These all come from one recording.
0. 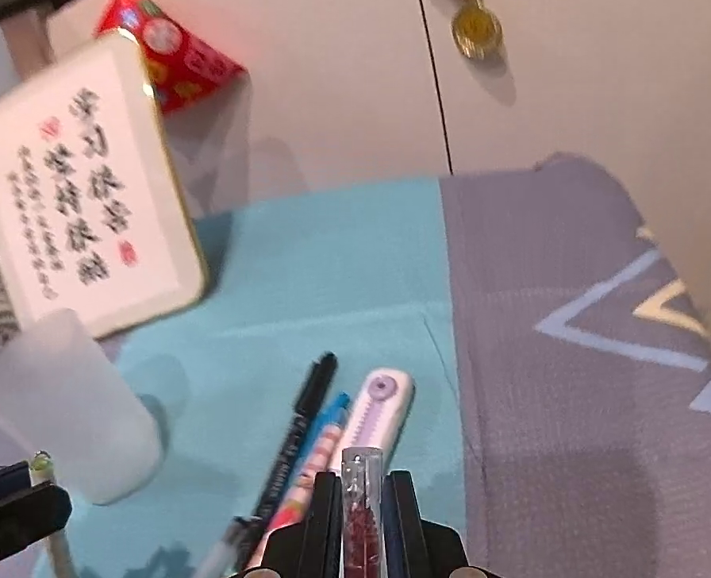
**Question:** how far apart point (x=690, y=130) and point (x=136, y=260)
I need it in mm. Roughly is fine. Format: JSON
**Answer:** {"answer_mm": 654}

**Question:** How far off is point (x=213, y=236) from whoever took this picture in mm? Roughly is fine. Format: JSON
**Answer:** {"answer_mm": 464}

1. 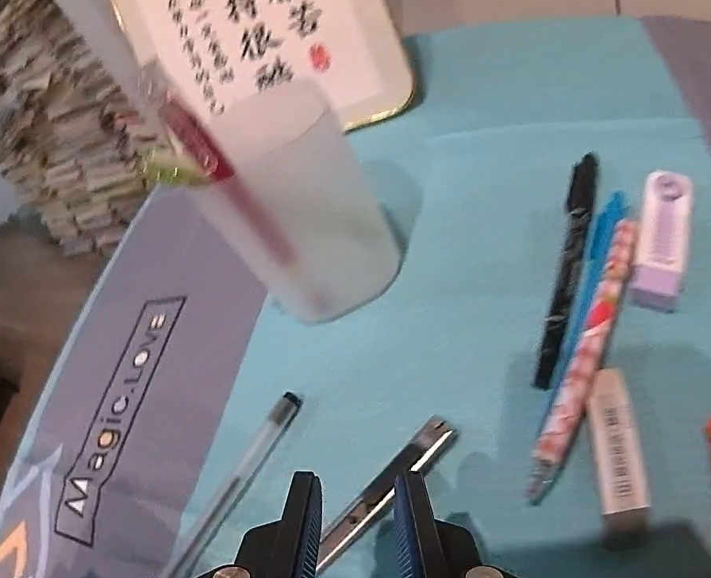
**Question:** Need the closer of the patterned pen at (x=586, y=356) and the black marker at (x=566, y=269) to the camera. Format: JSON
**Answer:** {"answer": "patterned pen"}

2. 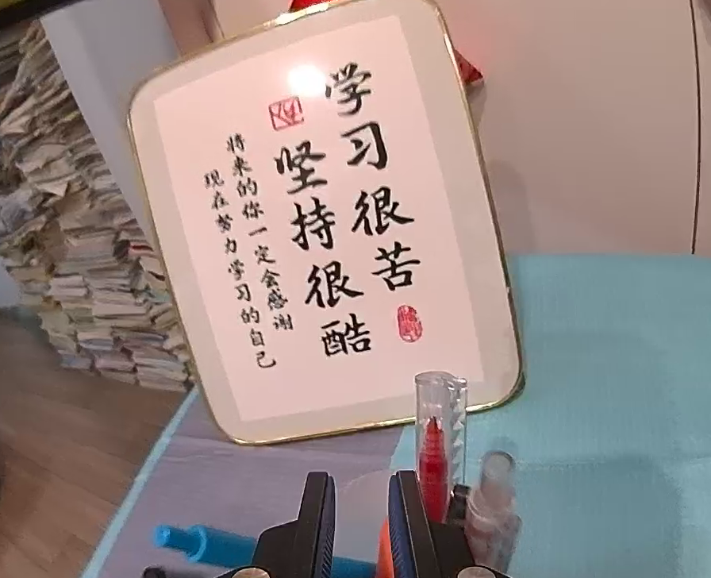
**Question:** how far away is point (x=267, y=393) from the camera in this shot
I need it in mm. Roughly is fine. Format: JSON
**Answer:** {"answer_mm": 287}

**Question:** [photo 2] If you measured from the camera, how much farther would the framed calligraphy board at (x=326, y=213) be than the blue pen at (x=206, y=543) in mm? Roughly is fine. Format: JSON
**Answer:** {"answer_mm": 156}

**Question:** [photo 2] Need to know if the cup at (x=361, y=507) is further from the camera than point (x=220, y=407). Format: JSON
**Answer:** {"answer": false}

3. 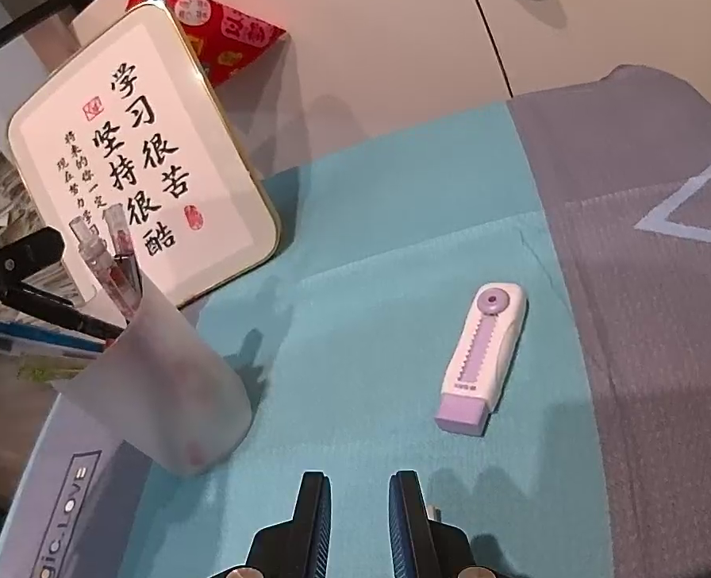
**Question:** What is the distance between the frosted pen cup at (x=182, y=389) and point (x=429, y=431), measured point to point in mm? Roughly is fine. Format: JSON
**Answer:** {"answer_mm": 120}

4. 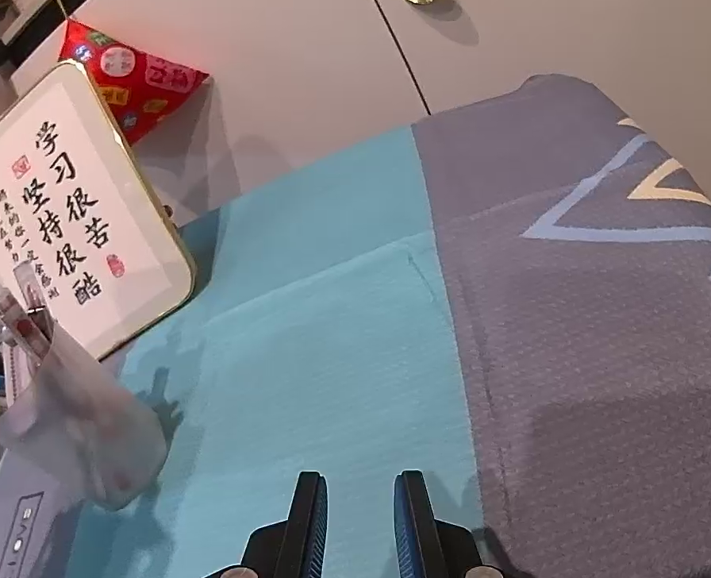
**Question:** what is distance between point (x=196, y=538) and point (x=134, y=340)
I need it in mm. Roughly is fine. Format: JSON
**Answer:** {"answer_mm": 219}

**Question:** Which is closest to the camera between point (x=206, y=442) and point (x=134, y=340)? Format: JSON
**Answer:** {"answer": "point (x=206, y=442)"}

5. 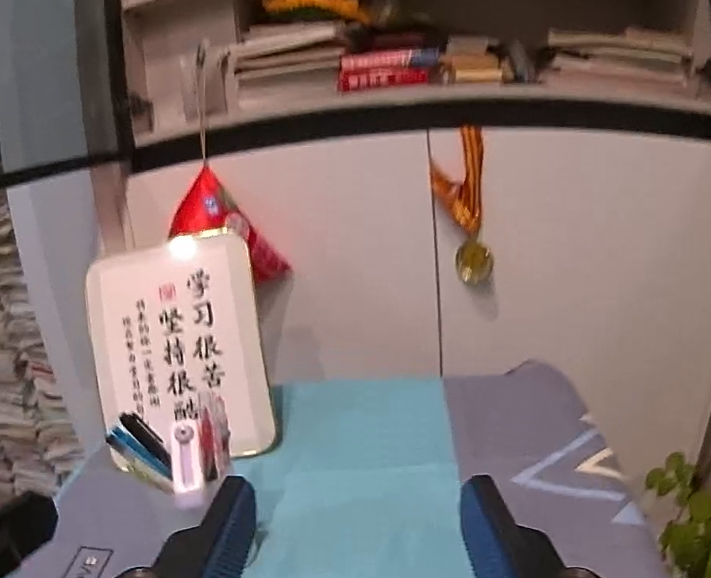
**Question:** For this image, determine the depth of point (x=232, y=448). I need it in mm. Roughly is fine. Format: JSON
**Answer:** {"answer_mm": 487}

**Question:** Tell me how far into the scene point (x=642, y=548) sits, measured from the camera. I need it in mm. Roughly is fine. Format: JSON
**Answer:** {"answer_mm": 300}

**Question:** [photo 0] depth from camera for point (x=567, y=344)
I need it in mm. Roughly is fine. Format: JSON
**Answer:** {"answer_mm": 263}

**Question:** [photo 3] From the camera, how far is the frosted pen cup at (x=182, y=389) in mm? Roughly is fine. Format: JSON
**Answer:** {"answer_mm": 226}

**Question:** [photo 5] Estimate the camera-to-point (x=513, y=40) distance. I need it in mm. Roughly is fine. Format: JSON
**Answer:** {"answer_mm": 843}

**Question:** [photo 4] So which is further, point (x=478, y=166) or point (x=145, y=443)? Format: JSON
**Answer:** {"answer": "point (x=478, y=166)"}

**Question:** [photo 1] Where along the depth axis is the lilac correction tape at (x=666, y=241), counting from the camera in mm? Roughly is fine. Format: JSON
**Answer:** {"answer_mm": 181}

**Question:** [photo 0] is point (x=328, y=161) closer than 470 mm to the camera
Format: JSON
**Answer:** {"answer": false}

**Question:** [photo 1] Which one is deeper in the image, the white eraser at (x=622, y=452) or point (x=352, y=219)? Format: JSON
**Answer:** {"answer": "point (x=352, y=219)"}

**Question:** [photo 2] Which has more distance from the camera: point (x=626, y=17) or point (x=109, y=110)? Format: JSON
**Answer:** {"answer": "point (x=109, y=110)"}

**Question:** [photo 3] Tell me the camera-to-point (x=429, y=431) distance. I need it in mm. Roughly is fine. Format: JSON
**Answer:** {"answer_mm": 208}

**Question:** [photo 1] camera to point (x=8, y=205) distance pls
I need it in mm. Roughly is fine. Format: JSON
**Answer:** {"answer_mm": 2155}

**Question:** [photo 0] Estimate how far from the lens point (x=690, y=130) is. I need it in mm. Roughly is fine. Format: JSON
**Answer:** {"answer_mm": 508}

